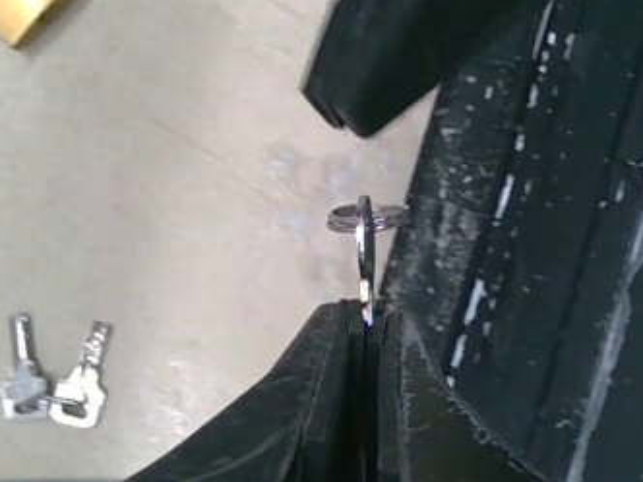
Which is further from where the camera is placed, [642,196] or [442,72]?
[642,196]

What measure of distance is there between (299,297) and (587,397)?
0.128 metres

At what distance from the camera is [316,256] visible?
34.8 cm

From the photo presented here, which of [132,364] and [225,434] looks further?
[132,364]

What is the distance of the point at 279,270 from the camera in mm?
347

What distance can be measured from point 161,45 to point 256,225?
8.2 centimetres

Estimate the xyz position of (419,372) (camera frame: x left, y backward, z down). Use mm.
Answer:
(-13, -107, 17)

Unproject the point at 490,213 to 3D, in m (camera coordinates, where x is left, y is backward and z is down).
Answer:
(-0.072, -0.348, -0.012)

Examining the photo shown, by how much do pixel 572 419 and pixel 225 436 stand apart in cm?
28.7

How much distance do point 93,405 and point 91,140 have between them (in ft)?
0.346

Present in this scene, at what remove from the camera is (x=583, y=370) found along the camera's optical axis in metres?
0.345

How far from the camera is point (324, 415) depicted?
95 millimetres

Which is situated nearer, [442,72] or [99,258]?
[442,72]

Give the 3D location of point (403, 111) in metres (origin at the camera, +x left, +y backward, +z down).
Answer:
(-0.010, -0.100, -0.016)

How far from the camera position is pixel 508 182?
34.7 centimetres

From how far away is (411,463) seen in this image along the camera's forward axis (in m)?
0.080

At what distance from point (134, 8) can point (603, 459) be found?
0.883ft

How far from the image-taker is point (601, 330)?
34.4cm

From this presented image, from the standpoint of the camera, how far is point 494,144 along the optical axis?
1.139 feet

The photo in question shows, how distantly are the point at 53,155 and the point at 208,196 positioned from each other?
63 mm

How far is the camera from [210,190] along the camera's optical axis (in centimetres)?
34.5
